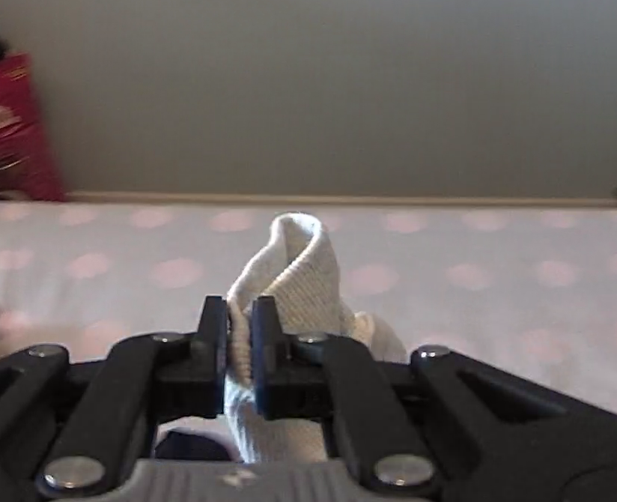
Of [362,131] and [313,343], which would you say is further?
[362,131]

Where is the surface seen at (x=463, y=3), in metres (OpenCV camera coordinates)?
(0.467, -0.698, 1.470)

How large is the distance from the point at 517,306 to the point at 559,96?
42.49 inches

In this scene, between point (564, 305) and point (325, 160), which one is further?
point (325, 160)

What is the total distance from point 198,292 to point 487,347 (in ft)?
1.371

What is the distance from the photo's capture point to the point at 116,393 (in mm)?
77

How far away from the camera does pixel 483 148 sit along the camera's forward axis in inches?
67.16

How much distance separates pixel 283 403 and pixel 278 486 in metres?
0.036

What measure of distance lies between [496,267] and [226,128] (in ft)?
3.636

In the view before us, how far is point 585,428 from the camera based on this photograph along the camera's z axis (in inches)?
2.64

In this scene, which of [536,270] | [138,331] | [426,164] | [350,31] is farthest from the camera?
[426,164]

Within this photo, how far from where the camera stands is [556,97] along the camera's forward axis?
1.581 metres

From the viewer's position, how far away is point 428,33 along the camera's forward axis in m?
1.524

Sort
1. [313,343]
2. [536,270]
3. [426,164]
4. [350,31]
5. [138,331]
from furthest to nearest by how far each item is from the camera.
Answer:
[426,164]
[350,31]
[536,270]
[138,331]
[313,343]

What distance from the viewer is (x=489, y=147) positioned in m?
1.700

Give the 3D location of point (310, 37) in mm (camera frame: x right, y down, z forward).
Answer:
(14, -621, 1555)

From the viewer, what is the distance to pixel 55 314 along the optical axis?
765 millimetres

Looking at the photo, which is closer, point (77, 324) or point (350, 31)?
point (77, 324)

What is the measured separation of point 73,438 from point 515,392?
0.063m

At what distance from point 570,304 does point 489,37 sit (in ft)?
3.374

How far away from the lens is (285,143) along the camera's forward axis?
174.3 cm

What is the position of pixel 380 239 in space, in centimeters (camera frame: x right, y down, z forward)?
(12.1, -1.8, 93.5)

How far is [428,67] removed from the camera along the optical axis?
157.6 centimetres
